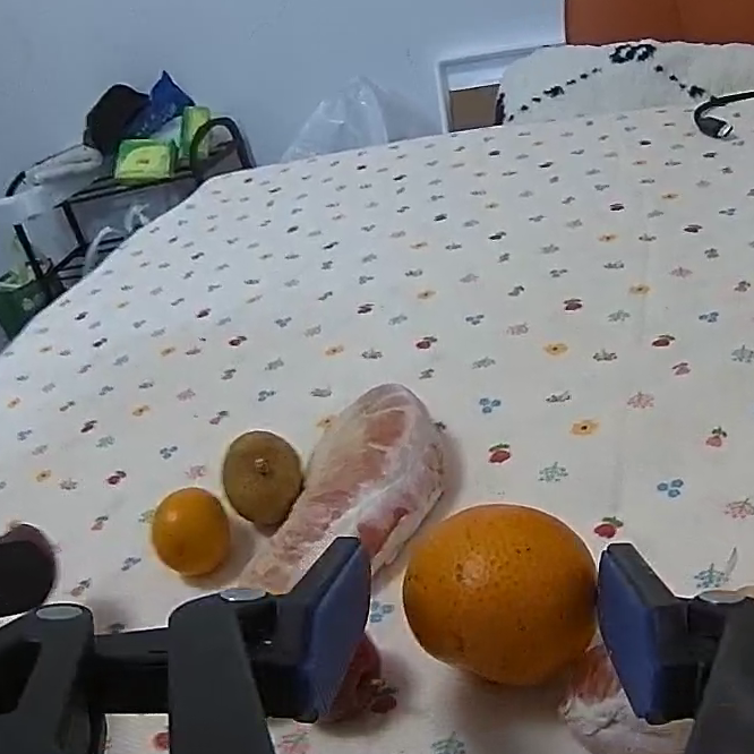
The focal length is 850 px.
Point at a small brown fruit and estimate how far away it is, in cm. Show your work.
Pixel: (264, 476)
Edges: (238, 513), (282, 439)
Apparent span = sqrt((282 - 238)**2 + (513 - 439)**2) = 86 px
True span ~ 2.6 cm
Distance from the camera = focal length * true span / apparent span = 850 * 2.6 / 86 = 25.7 cm
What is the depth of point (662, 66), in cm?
81.1
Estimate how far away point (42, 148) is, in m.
2.036
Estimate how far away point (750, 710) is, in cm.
7.1
